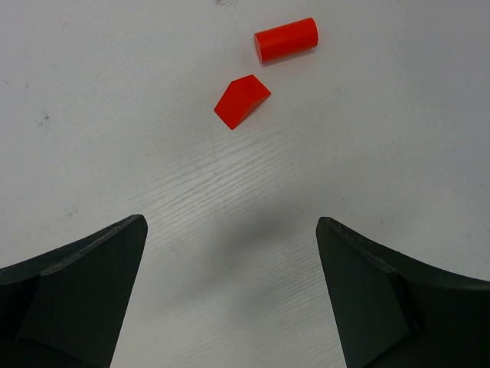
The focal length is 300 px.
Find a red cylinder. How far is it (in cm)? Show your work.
Pixel: (295, 37)
Edges: (255, 49), (317, 31)
Apparent size = √((317 - 255)² + (49 - 31)²) = 65 px
Real size ≈ 5.2 cm
Distance from the camera = focal length · real size / apparent size = 300 · 5.2 / 65 = 24.0 cm
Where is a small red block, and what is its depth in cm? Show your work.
Pixel: (246, 92)
Edges: (220, 117), (259, 81)
Apparent size = √((259 - 220)² + (117 - 81)²) = 53 px
Real size ≈ 4.5 cm
Distance from the camera = focal length · real size / apparent size = 300 · 4.5 / 53 = 25.5 cm
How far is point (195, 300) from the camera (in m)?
0.259
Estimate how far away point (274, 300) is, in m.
0.258
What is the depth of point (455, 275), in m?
0.077
